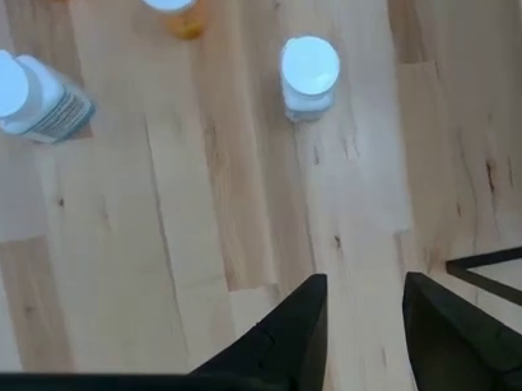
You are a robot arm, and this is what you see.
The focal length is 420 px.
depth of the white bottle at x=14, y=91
252 mm
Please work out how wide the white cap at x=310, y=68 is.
38 mm
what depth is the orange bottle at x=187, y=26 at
319 mm
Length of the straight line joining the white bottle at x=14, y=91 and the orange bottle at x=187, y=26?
129 mm
